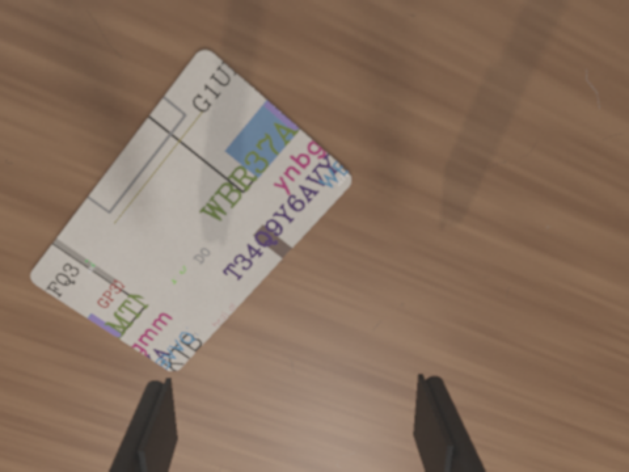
From this vantage point, how far off is the card at x=190, y=215?
5.6 in

camera to the spot at x=191, y=142 distance pls
5.3 in

Distance, the card at x=190, y=215 to the spot at x=123, y=114?
1.3 in

